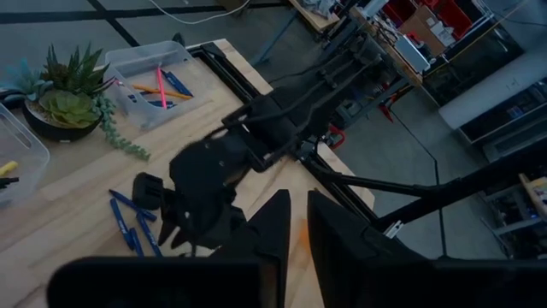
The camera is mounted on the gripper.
If you cropped rows off the bottom of the photo one at a time, which of the blue pen at (141,221) or the potted plant at (67,106) would disappear first? Answer: the blue pen
Swinging the camera left or right would put the blue pen at (141,221) farther from the centre of view. Which is it? Answer: right
